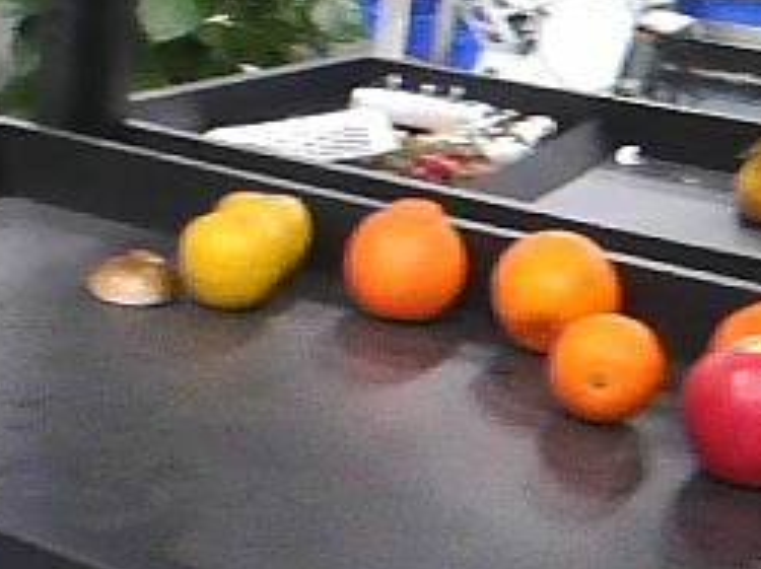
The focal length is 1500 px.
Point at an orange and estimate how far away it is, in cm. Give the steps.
Position in the image: (555, 278)
Edges: (498, 313), (604, 253)
Apparent span = sqrt((604 - 498)**2 + (313 - 253)**2) = 122 px
Real span ~ 9.1 cm
Depth = focal length * real span / apparent span = 1500 * 9.1 / 122 = 111.9 cm
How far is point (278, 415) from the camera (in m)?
0.97
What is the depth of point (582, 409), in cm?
101.7
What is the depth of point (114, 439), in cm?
90.1
